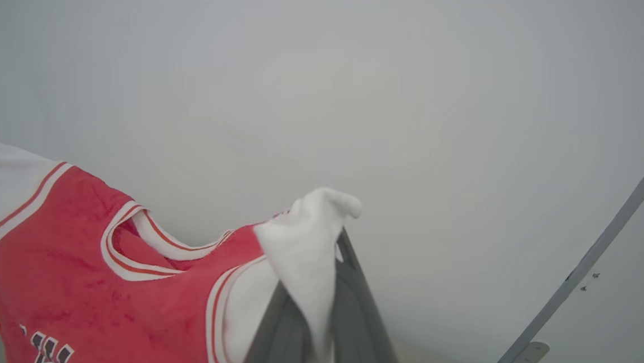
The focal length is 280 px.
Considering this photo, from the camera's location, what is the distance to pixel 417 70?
38.3cm

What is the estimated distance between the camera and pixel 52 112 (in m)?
0.66

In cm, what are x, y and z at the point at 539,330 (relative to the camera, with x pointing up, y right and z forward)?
(-25.9, 38.0, 47.9)

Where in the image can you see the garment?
(69,270)

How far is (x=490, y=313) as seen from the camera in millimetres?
541

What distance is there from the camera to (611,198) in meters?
0.38

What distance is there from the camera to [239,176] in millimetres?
568

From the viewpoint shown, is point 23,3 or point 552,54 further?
point 23,3

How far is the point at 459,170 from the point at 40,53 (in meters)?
0.90

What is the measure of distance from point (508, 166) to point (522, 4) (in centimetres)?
20.8

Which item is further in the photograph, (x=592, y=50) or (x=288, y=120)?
(x=288, y=120)

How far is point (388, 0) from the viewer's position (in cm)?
35.7

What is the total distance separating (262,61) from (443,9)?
0.27 metres

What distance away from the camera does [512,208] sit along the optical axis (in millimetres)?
432

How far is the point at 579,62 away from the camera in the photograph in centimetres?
32.4

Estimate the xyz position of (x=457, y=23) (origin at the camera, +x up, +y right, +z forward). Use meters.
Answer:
(0.199, 0.171, 0.345)

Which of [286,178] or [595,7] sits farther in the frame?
[286,178]

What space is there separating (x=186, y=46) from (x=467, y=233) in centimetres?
58.0
